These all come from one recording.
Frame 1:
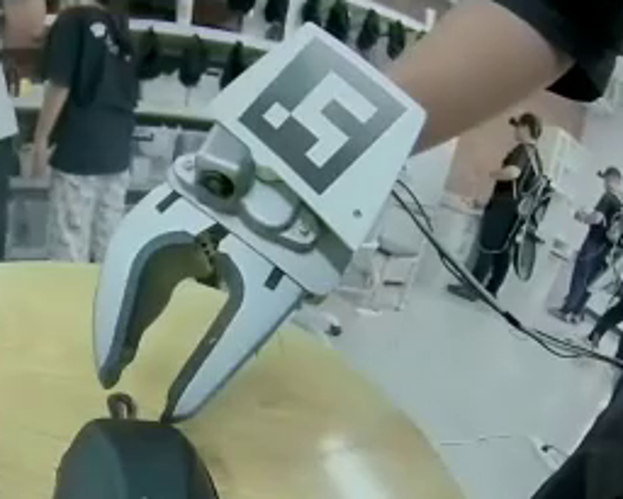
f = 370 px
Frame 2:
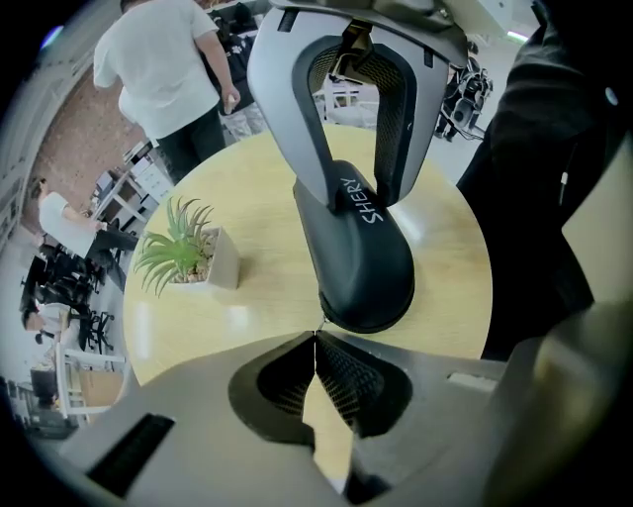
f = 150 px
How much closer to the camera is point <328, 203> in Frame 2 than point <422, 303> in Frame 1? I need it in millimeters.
2892
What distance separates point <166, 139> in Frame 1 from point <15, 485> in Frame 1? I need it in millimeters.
1965
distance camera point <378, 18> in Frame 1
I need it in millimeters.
2416
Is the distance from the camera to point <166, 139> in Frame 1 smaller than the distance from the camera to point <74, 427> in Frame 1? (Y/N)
N.
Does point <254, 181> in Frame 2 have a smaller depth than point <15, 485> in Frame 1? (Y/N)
N.
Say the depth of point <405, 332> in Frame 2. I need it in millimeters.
109
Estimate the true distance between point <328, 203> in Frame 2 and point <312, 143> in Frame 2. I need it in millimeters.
36
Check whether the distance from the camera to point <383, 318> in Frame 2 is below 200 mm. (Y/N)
Y.
